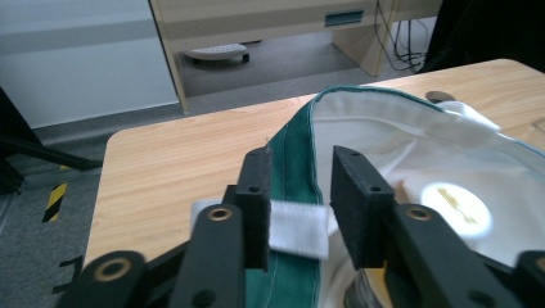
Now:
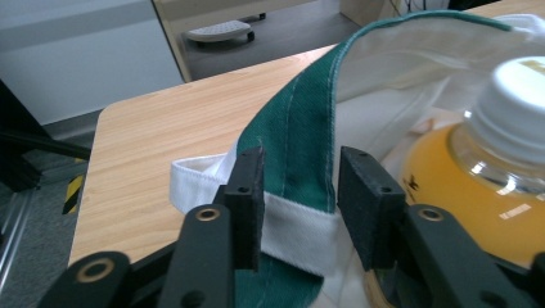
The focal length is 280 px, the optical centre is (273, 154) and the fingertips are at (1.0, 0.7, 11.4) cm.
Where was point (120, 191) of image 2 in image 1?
[127, 218]
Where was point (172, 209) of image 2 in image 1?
[175, 239]
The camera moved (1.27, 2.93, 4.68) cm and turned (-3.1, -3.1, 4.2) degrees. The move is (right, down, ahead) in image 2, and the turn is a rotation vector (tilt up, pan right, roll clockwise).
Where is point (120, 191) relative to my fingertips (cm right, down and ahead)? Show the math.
Match in image 1: (127, 218)
Lens distortion: small
Without the rotation = (127, 218) rotated by (3.1, 3.1, -4.2) degrees = (152, 210)
Shift in x = 152 - 120 = 32 px
Pixels from centre = 152 - 273 = -121 px
Depth = (focal length × move right - pixels from centre × move ahead) / shift = (280 × 1.27 - (-121) × 4.68) / 32 = (355.6 - (-566.28)) / 32 = 921.88 / 32 = 28.8 cm
Right of the camera ≈ -15.9 cm
Down from the camera ≈ 3.9 cm
From the fingertips = (right, down, depth) - fingertips = (-15.9, 3.9, 28.8) - (1.0, 0.7, 11.4) = (-16.9, 3.2, 17.4) cm
Between the fingers? no
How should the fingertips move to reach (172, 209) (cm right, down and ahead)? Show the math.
Match in image 1: (175, 239)
Lens distortion: small
Without the rotation = (175, 239) rotated by (3.1, 3.1, -4.2) degrees = (199, 228)
Shift in x = 199 - 172 = 27 px
Pixels from centre = 199 - 273 = -74 px
Depth = (focal length × move right - pixels from centre × move ahead) / shift = (280 × 1.27 - (-74) × 4.68) / 27 = (355.6 - (-346.32)) / 27 = 701.92 / 27 = 26.0 cm
Right of the camera = (x - centre x) × depth / focal length = (172 - 273) × 26.0 / 280 = -9.4 cm
Down from the camera = (y - centre y) × depth / focal length = (209 - 154) × 26.0 / 280 = 5.1 cm
From the fingertips = (right, down, depth) - fingertips = (-9.4, 5.1, 26.0) - (1.0, 0.7, 11.4) = (-10.4, 4.4, 14.6) cm
Between the fingers? no
